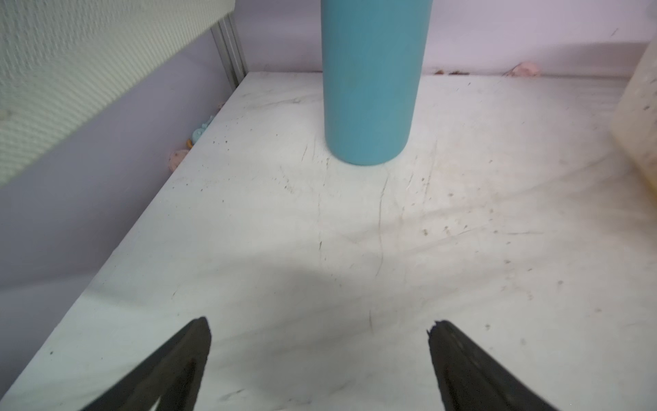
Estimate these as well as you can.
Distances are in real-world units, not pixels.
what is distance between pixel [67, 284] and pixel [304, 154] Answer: 10.4 inches.
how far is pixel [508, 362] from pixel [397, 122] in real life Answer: 7.9 inches.
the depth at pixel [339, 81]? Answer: 8.1 inches.
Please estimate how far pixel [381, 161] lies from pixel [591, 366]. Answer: 8.4 inches.
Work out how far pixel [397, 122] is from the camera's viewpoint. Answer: 9.3 inches.
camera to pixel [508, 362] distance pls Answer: 6.1 inches.
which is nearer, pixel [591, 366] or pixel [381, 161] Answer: Pixel [591, 366].
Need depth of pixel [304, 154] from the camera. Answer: 11.5 inches.
